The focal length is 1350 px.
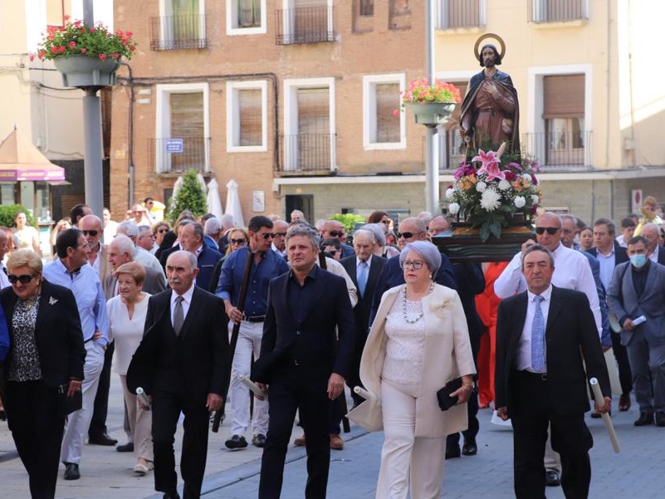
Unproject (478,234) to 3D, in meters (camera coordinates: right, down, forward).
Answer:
(1.49, -0.15, 13.73)

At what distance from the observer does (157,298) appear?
364 inches

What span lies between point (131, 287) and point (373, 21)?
25.1 metres

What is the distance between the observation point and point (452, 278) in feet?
35.3

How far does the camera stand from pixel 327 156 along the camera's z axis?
35688 millimetres

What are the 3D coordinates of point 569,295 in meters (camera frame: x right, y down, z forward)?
(1.49, 0.29, 8.44)

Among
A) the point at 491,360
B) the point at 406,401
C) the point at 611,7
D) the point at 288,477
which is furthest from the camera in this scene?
the point at 611,7

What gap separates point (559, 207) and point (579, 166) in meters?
1.12

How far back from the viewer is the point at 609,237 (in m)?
14.9

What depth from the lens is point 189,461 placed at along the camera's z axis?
8.95 m

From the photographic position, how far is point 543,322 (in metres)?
8.42

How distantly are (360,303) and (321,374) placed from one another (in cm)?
386

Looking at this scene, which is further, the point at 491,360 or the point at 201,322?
the point at 491,360

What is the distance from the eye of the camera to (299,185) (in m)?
35.9

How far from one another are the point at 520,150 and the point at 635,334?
2541 millimetres

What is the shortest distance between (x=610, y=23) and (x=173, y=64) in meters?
12.0

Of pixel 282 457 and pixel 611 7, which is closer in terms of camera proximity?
pixel 282 457

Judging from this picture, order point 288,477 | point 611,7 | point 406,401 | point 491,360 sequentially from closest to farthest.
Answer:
point 406,401 < point 288,477 < point 491,360 < point 611,7

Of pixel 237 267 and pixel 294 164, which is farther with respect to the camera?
pixel 294 164

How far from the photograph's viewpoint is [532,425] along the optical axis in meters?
8.36

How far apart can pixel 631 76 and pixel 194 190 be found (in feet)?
37.4

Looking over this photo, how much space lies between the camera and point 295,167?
36.0 m

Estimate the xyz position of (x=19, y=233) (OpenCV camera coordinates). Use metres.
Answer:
(-4.06, -0.20, 17.47)
